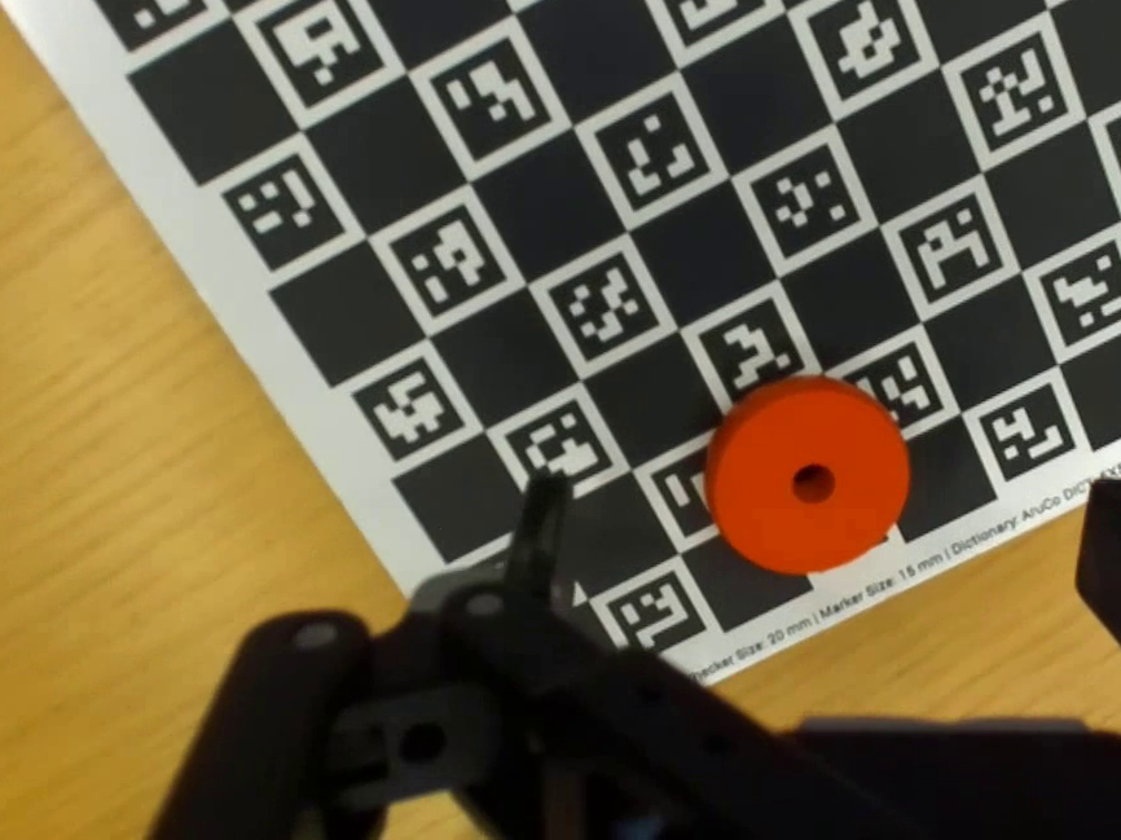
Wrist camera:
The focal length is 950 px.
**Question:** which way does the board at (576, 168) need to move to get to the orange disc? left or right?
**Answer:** right

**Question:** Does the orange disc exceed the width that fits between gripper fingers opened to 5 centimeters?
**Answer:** No

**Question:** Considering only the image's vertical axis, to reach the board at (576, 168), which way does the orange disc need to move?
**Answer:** up

